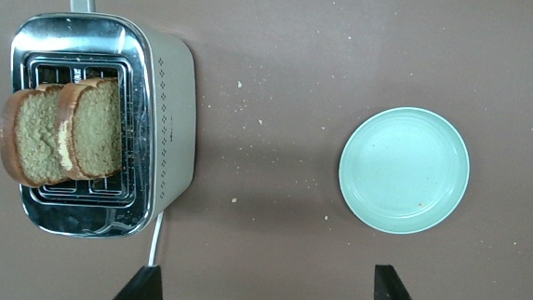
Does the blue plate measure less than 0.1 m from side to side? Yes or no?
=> no
